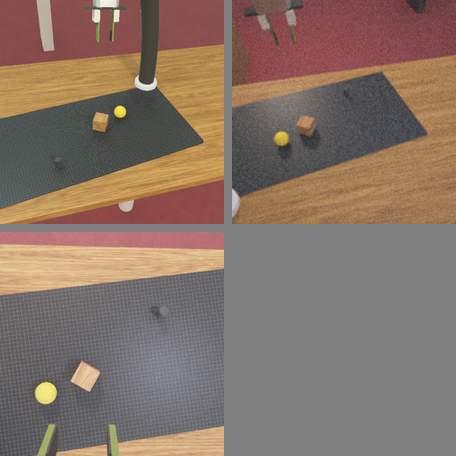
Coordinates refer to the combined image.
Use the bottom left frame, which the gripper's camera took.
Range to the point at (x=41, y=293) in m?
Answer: 0.457 metres
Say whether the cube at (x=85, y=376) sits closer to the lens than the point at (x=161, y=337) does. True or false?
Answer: true
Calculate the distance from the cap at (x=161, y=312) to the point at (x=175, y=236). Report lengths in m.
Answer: 1.264 metres
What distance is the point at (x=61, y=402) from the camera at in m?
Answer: 0.460 metres
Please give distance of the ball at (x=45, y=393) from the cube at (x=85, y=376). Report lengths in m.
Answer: 0.083 metres
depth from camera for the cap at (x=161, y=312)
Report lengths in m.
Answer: 0.459 metres
